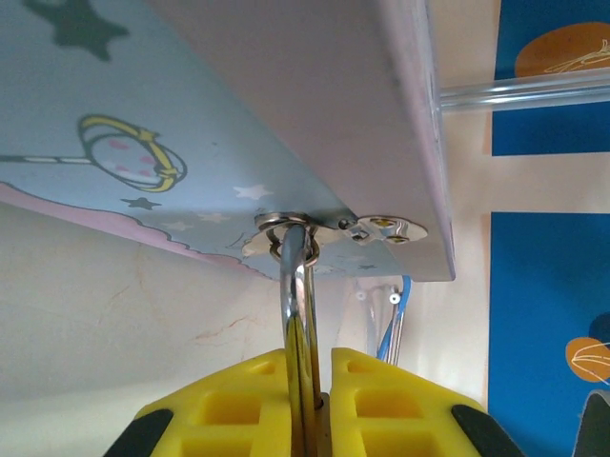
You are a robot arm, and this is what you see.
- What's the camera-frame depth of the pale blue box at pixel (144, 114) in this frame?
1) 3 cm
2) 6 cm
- 2
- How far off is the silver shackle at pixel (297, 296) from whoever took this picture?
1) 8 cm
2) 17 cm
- 1
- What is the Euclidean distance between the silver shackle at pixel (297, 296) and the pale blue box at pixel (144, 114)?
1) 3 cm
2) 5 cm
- 2
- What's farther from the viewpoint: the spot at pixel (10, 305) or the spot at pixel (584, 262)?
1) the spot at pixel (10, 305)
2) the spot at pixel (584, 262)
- 2
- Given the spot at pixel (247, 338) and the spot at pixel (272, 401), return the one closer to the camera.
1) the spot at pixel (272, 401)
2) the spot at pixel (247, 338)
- 1
